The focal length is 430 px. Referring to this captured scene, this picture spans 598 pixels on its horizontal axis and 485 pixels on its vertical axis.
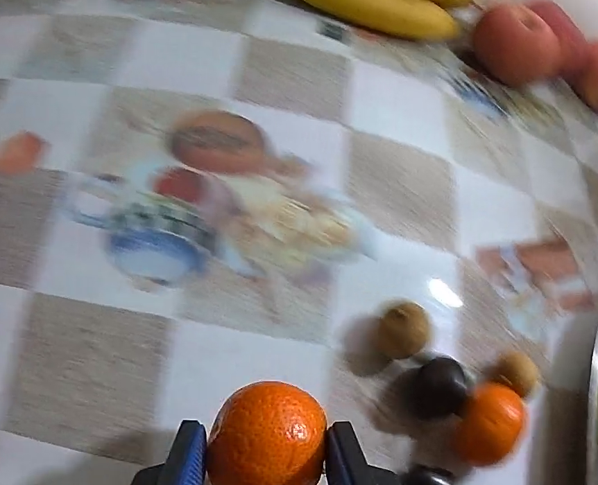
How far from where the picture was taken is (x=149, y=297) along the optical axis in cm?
16.8

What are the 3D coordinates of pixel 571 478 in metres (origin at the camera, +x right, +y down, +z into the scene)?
(0.162, 0.124, 0.180)

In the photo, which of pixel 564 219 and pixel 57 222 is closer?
pixel 57 222

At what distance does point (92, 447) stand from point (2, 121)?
17.8cm

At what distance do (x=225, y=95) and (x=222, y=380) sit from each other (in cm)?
15.0

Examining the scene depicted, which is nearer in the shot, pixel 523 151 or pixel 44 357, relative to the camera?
pixel 44 357

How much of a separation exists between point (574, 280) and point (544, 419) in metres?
0.095

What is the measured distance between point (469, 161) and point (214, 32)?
175mm

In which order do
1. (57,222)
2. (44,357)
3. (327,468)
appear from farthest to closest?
(57,222)
(44,357)
(327,468)

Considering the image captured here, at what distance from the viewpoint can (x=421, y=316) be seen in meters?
0.171

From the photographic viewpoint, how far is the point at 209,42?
0.782 feet

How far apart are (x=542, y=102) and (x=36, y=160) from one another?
373 mm

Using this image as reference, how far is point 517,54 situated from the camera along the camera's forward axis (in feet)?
0.887

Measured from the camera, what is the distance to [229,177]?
0.201 metres

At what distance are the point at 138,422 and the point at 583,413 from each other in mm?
242

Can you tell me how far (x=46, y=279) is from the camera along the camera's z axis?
159 mm

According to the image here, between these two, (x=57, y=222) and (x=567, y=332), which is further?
(x=567, y=332)

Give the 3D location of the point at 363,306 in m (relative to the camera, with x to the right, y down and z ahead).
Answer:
(0.029, 0.028, 0.190)

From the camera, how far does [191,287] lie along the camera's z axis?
174mm

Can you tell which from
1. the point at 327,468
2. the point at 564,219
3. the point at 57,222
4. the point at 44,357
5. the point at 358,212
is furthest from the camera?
the point at 564,219

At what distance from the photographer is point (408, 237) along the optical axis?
0.695 ft

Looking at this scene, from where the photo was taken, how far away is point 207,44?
237 mm

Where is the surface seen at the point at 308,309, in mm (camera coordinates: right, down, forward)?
(4, 29, 183)
